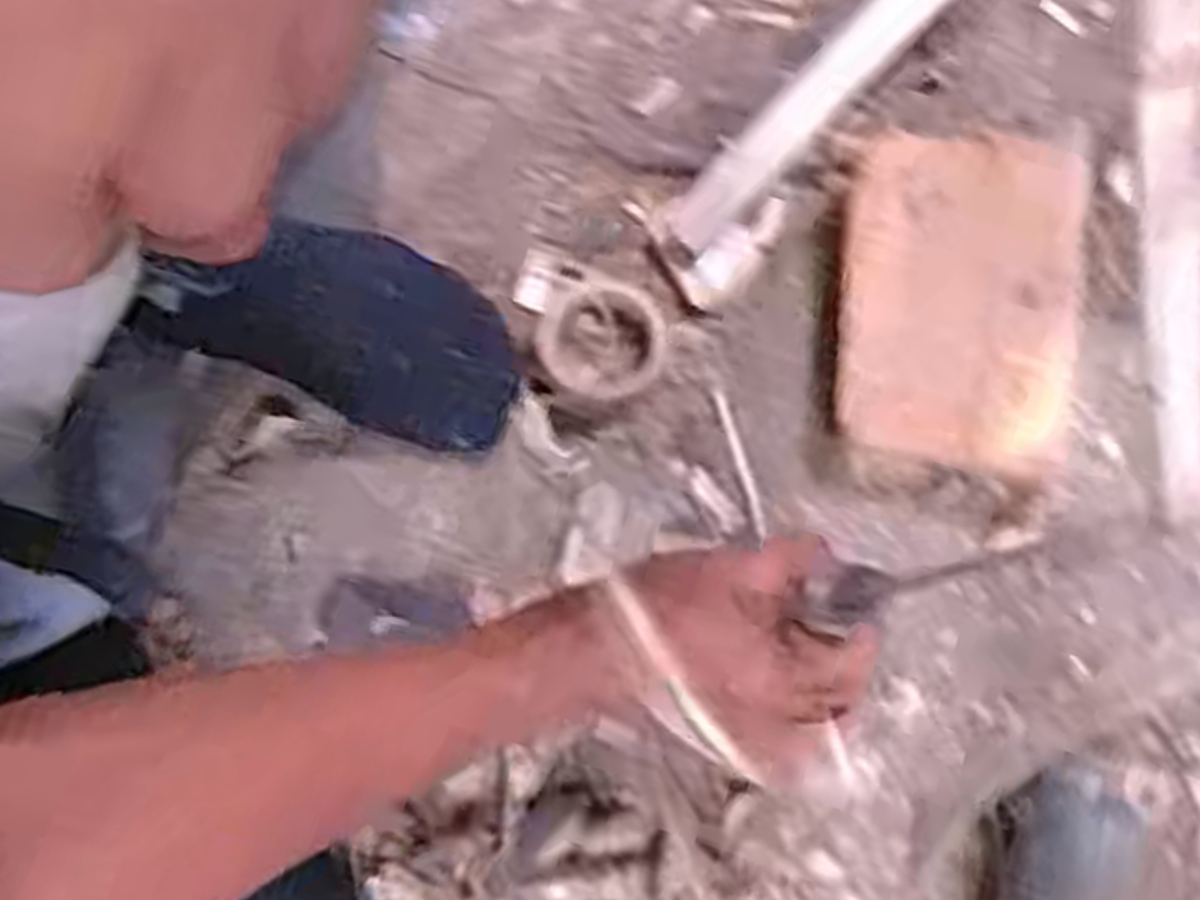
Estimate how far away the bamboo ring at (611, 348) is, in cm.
70.6
